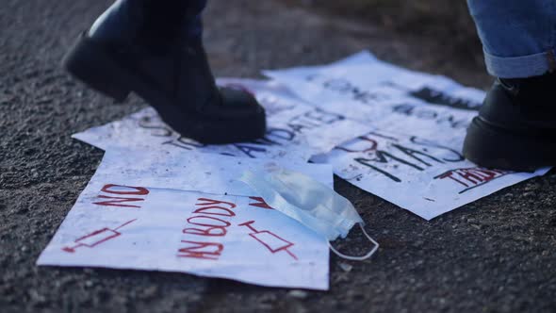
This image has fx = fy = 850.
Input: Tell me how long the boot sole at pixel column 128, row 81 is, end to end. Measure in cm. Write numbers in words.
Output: twenty-eight centimetres
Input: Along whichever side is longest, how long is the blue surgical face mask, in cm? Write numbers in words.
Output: eighteen centimetres
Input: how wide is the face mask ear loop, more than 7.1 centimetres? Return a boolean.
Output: false
